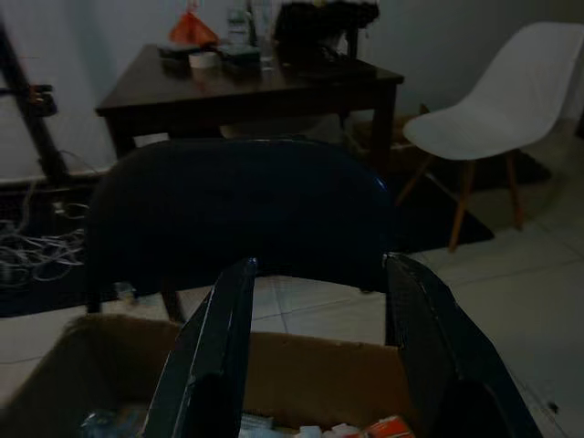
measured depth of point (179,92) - 0.86 m.
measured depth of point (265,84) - 0.87 m.
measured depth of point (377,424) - 0.42 m.
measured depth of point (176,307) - 1.05 m.
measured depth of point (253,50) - 1.05 m.
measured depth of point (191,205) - 0.49 m.
